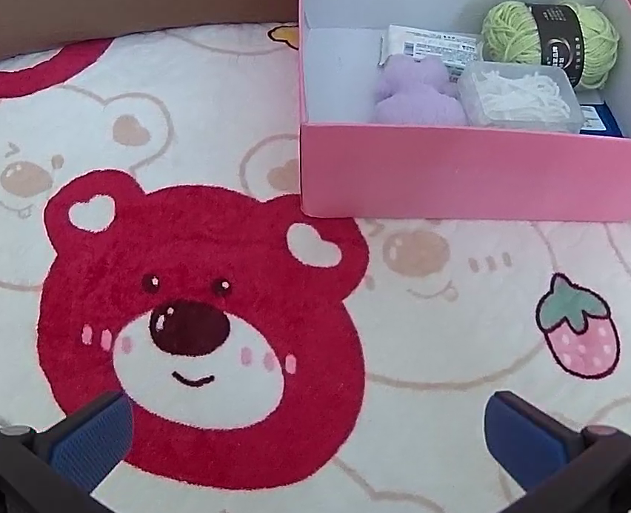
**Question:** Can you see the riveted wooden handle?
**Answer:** no

**Question:** Give the pixel coordinates of an open pink cardboard box. Don't guess: give "absent" if it isn't shown.
**Answer:** column 483, row 175

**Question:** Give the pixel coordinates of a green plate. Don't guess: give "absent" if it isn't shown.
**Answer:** absent

**Question:** The flat white packet at column 435, row 45 and pixel column 481, row 226: distance in inches? Say it as you would aloud. Don't guess: give "absent" if it isn't shown.
**Answer:** seven inches

**Question:** distance between pixel column 184, row 416 and pixel column 14, row 23 in inches? Say it as you would aloud.
**Answer:** fifteen inches

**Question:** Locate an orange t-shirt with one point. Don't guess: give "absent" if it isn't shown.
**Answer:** absent

